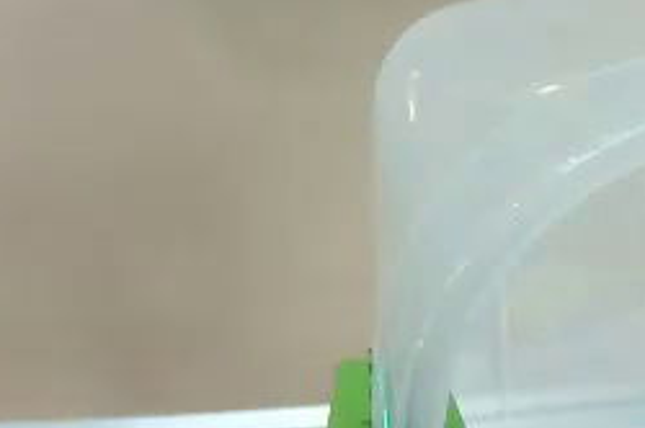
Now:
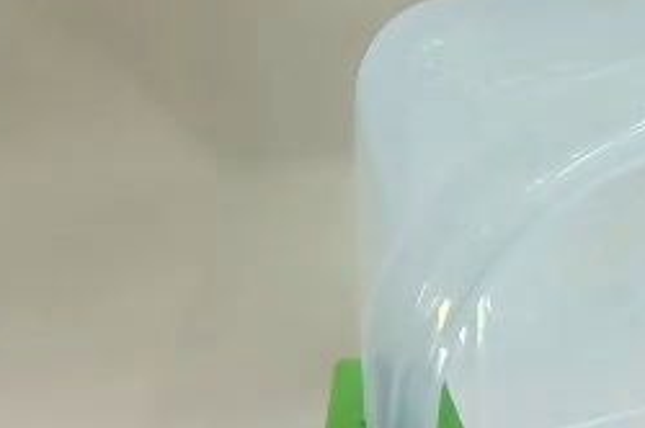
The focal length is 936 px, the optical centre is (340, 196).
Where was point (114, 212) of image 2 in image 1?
out of view
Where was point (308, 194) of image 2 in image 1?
out of view
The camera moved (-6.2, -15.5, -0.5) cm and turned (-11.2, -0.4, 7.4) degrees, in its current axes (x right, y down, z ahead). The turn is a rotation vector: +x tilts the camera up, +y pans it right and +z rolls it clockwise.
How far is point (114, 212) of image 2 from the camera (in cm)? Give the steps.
Same point in image 1: out of view, so can't triangulate
Depth by eye ~ 31.1 cm
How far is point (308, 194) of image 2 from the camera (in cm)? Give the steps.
Same point in image 1: out of view, so can't triangulate
Depth by eye ~ 32.5 cm
